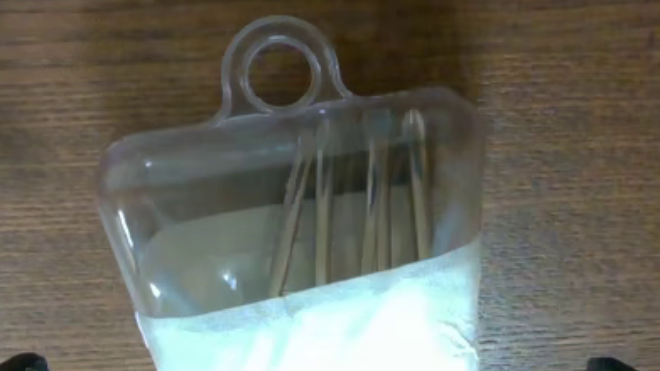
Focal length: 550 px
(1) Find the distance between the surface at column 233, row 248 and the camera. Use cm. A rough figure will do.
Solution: Estimated at 10 centimeters.
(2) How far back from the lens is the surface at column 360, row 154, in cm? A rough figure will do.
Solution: About 10 centimeters.
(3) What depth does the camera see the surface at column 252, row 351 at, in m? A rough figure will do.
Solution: The depth is 0.10 meters.
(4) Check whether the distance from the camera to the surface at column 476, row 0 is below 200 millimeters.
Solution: Yes.
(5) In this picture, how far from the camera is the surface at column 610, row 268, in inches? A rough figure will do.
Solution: Roughly 6 inches from the viewpoint.
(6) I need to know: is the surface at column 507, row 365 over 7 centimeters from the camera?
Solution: Yes.
